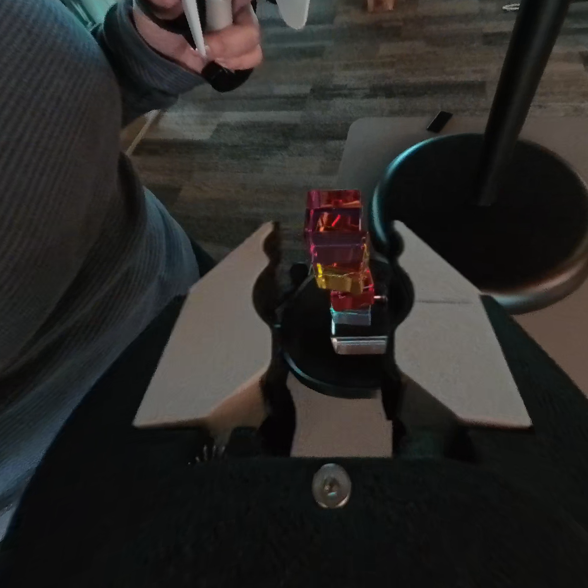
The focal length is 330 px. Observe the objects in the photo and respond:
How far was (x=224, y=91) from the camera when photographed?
0.28 m

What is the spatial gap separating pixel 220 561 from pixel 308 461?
0.052 feet

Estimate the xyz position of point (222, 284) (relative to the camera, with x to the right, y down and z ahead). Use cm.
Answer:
(-2.0, -0.4, 10.2)

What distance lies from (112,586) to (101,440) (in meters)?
0.03

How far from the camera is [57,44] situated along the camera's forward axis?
0.21 meters

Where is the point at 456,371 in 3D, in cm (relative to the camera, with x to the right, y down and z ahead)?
(3.6, 1.6, 7.0)

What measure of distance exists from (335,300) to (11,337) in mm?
195

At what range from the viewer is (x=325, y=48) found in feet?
6.79

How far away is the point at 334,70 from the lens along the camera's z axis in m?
1.93

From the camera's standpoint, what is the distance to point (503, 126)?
0.24 meters

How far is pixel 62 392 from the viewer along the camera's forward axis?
0.938ft

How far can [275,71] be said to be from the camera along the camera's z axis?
2.08 meters

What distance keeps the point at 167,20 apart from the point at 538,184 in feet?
1.21

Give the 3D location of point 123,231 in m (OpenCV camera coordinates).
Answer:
(-0.141, -0.056, 0.300)

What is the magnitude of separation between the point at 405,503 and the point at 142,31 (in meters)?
0.33

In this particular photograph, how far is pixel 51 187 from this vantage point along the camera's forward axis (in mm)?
219

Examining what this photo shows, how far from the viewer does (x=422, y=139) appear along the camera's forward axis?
1.401ft
